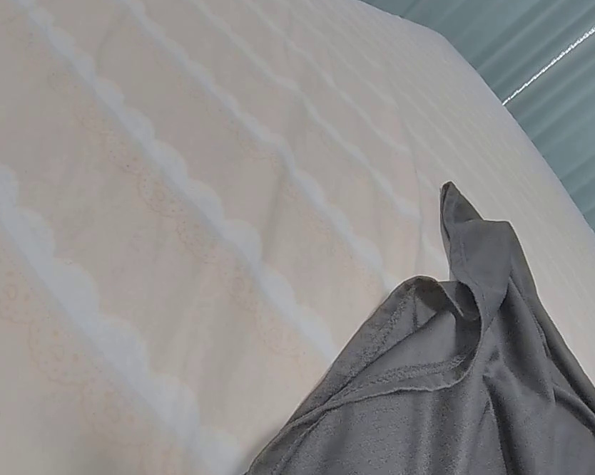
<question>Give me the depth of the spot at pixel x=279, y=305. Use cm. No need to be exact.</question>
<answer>17 cm</answer>
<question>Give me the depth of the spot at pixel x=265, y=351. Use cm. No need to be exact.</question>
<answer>16 cm</answer>
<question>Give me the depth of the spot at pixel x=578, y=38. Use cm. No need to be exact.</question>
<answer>111 cm</answer>
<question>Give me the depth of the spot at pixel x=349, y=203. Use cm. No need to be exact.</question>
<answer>25 cm</answer>
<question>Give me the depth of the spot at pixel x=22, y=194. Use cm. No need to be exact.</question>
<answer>14 cm</answer>
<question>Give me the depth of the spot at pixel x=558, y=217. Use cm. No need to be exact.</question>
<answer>71 cm</answer>
